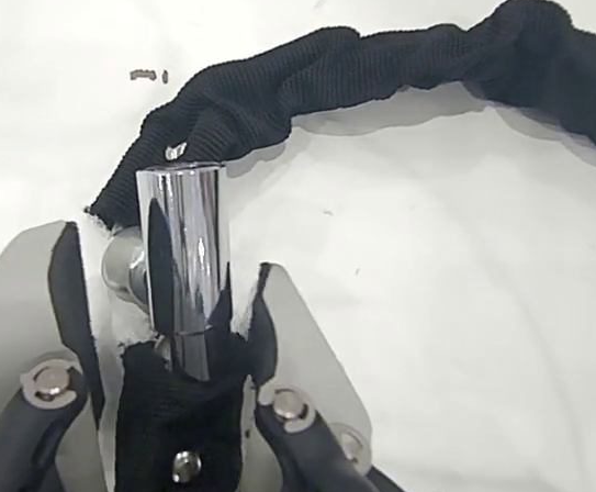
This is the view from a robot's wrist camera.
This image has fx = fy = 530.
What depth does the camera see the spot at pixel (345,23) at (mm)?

168 mm

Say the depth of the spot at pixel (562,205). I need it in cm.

16 cm

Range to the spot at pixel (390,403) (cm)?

14 cm

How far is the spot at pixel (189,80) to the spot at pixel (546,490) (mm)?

137 mm

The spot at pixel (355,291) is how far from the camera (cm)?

14 cm

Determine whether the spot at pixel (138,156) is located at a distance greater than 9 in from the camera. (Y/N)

N

